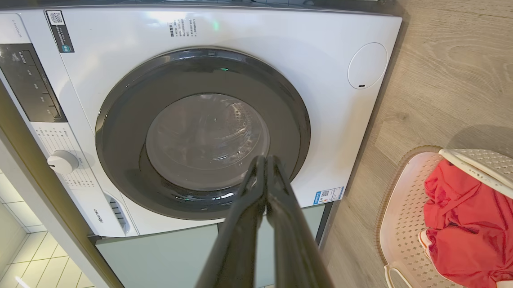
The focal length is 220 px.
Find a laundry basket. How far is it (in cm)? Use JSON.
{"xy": [501, 172], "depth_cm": 27.9}
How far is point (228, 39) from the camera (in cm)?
44.6
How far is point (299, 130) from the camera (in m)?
0.557
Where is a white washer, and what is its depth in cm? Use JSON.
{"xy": [257, 78], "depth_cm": 46.3}
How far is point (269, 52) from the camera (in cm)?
47.7
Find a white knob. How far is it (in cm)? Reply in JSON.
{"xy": [61, 161], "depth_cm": 47.9}
